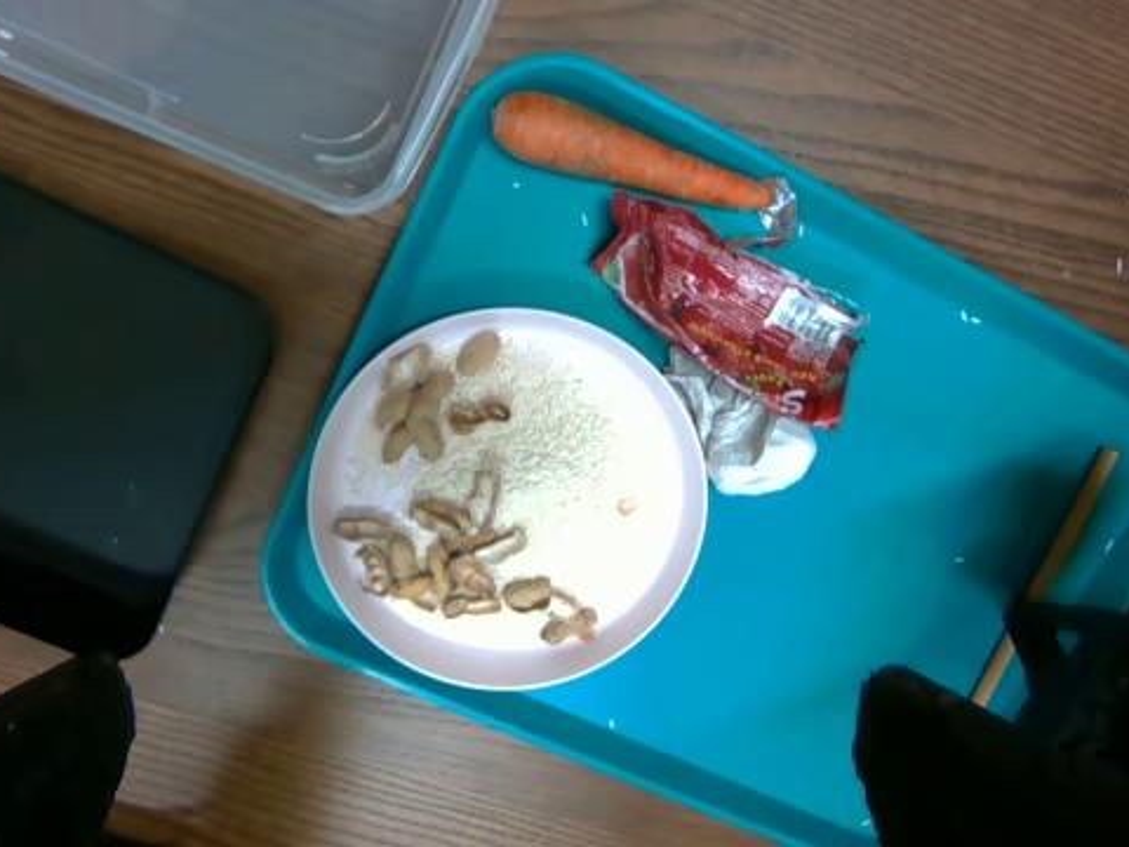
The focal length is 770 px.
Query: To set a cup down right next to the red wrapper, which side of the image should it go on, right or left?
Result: right
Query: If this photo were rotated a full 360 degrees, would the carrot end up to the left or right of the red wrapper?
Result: left
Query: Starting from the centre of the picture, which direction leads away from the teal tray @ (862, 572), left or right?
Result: left
